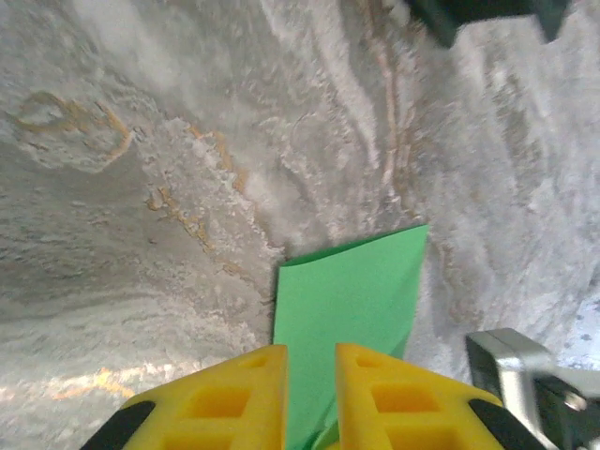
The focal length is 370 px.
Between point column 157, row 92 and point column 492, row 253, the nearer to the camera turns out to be point column 157, row 92.
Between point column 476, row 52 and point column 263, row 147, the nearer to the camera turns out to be point column 263, row 147.
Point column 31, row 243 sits 8.2 cm from the camera.
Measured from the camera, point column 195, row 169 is 10.2 cm away.
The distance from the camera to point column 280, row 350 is 8.5 cm.
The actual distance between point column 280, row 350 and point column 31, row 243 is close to 6.1 cm.
